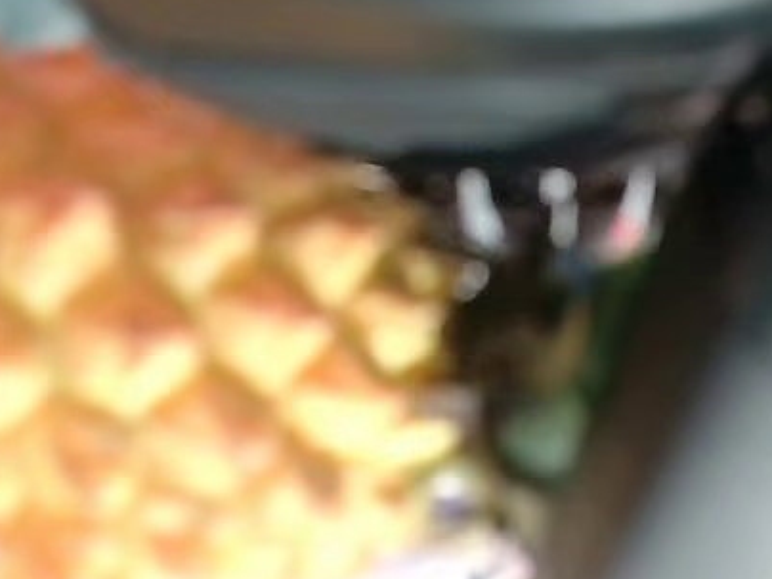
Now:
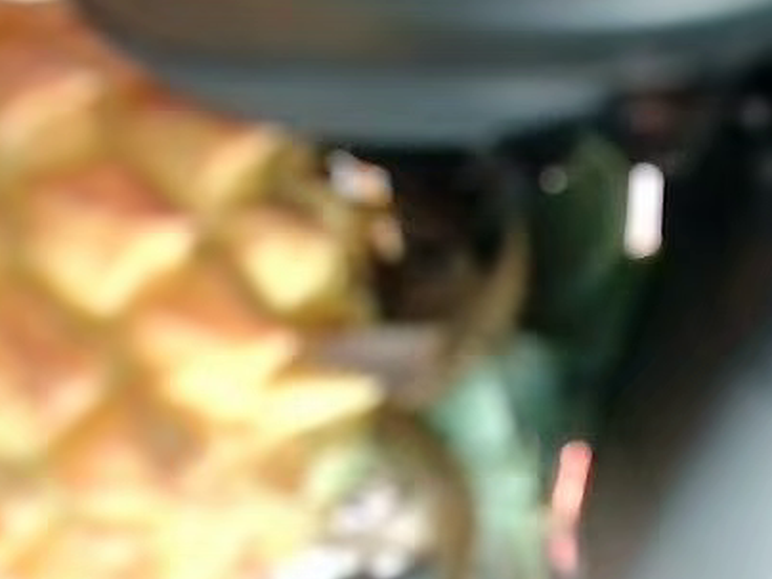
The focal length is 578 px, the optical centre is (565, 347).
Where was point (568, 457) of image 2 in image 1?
out of view
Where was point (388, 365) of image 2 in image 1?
moved
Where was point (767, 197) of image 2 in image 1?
on the gripper
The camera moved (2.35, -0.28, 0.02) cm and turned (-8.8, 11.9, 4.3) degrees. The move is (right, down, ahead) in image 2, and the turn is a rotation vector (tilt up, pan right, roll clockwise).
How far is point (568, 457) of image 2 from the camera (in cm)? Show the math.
Match in image 1: out of view, so can't triangulate
Estimated depth ≈ 9.8 cm
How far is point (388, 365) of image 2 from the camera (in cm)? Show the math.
Match in image 1: it moved, so can't triangulate
Estimated depth ≈ 9.0 cm
